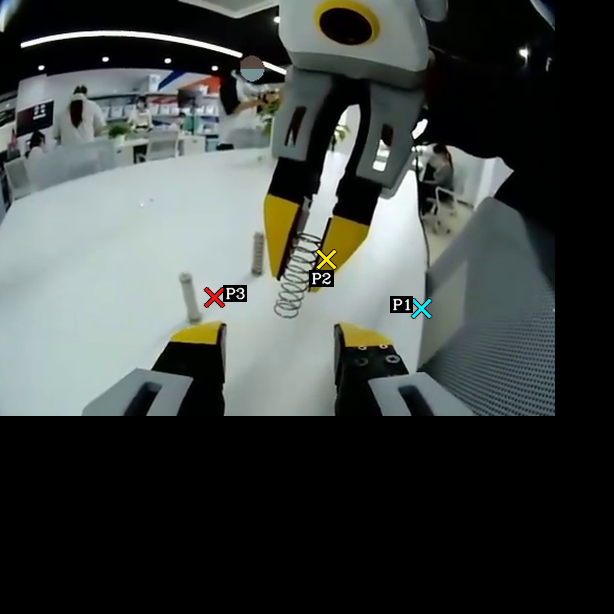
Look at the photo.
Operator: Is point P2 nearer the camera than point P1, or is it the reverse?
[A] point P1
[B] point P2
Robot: [B]
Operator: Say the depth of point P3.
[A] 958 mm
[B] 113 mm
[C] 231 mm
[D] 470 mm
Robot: [C]
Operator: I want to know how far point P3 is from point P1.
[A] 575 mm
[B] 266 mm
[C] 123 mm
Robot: [B]
